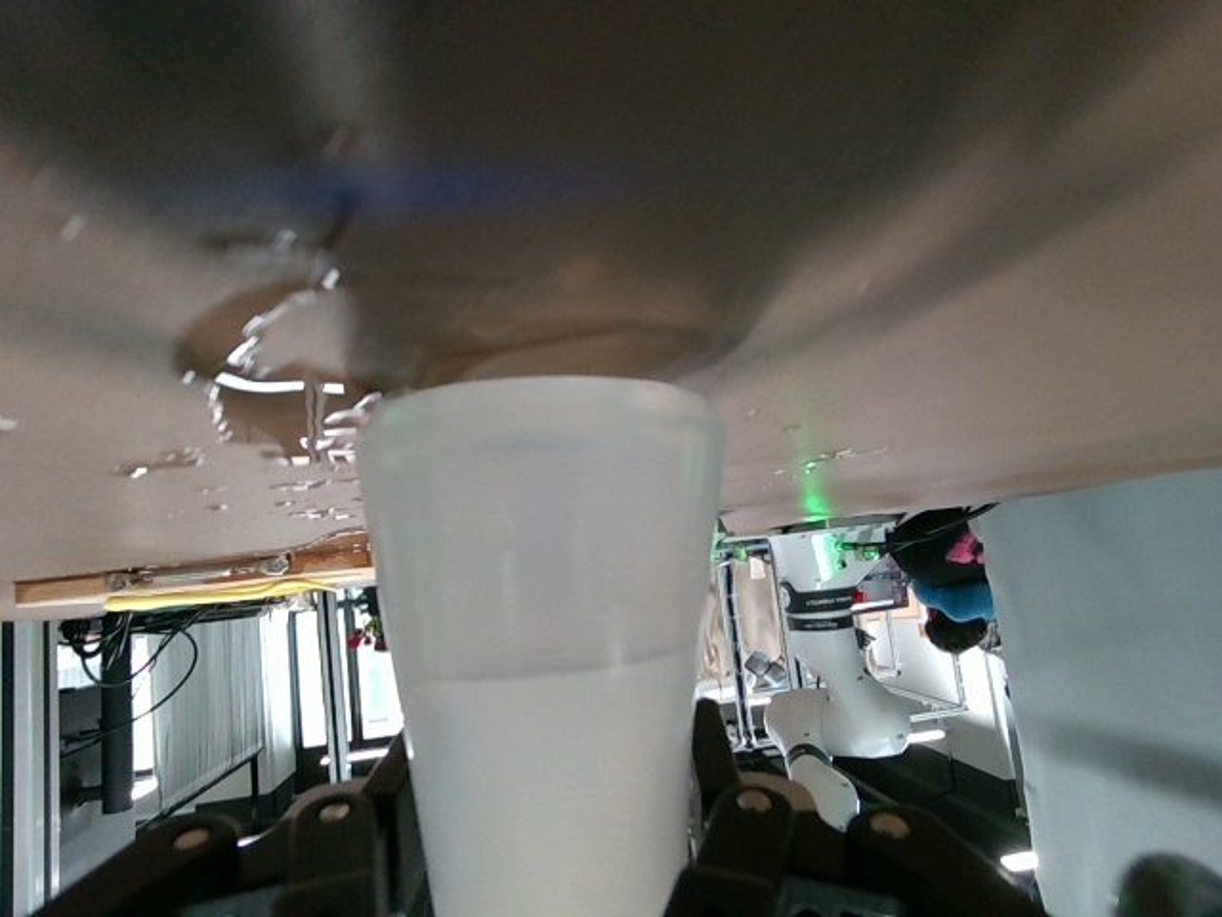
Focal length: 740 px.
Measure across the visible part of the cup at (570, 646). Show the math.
True size ≈ 5.4 cm
Endpoints: (390, 646), (695, 646)
Size in the image = 695 − 390 = 305 px
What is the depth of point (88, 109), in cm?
5.5
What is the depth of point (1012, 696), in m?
2.029
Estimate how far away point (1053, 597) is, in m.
1.852
